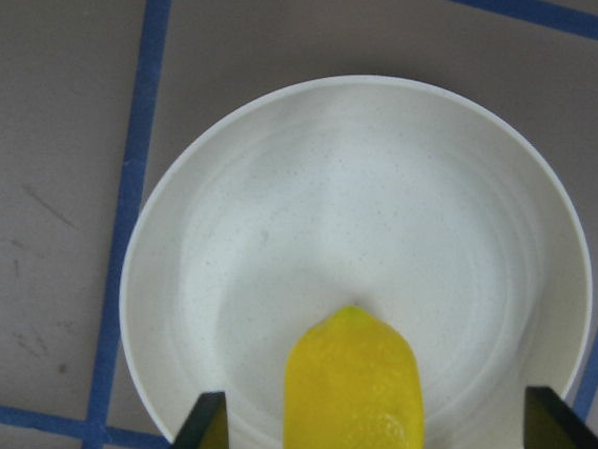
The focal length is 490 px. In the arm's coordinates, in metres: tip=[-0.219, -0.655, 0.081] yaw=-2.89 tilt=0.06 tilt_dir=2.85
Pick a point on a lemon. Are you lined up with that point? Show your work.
Lemon: pixel (353, 403)
Going straight down, the gripper lands at: (364, 369)
Gap right in the picture ≈ -0.005 m
Gap up in the picture ≈ -0.011 m
Picture right, in the arm's axes = (cos(yaw), sin(yaw)) = (cos(-2.89), sin(-2.89)) = (-0.969, -0.249)
Picture up, in the arm's axes = (-sin(yaw), cos(yaw)) = (0.249, -0.969)
Move = gap right · picture right + gap up · picture up = -0.005 · (-0.969, -0.249) + (-0.011) · (0.249, -0.969) = (0.002, 0.012) m
Target = tip + move = (-0.219, -0.655) + (0.002, 0.012) = (-0.217, -0.643) m
Length of the move = √(0.002² + 0.012²) = 0.012 m
Lined up (within 0.02 m)? 0.012 < 0.02, so yes
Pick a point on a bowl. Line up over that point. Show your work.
Bowl: pixel (382, 195)
Going straight down, the gripper lands at: (364, 369)
Gap right in the picture ≈ 0.014 m
Gap up in the picture ≈ 0.062 m
Picture right, in the arm's axes = (cos(yaw), sin(yaw)) = (cos(-2.89), sin(-2.89)) = (-0.969, -0.249)
Picture up, in the arm's axes = (-sin(yaw), cos(yaw)) = (0.249, -0.969)
Move = gap right · picture right + gap up · picture up = 0.014 · (-0.969, -0.249) + 0.062 · (0.249, -0.969) = (0.002, -0.064) m
Target = tip + move = (-0.219, -0.655) + (0.002, -0.064) = (-0.217, -0.719) m
Length of the move = √(0.002² + (-0.064)²) = 0.064 m
Lined up before moving (within 0.02 m)? 0.064 ≥ 0.02, so no
